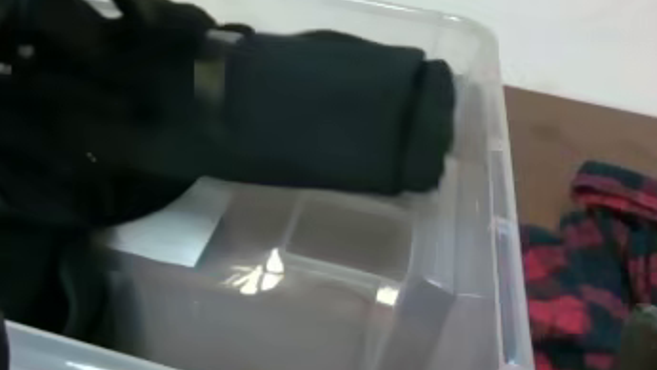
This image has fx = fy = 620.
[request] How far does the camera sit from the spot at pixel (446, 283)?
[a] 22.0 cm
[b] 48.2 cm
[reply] a
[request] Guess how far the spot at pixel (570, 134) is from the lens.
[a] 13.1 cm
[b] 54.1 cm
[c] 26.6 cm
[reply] b
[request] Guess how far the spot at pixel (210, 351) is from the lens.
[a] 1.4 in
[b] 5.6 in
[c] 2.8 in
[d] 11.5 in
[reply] d
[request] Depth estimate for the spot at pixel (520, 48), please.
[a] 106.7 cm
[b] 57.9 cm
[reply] b
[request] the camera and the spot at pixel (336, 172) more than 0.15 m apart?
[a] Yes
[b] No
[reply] a
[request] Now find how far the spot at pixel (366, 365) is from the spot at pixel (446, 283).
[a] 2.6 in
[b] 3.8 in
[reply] b
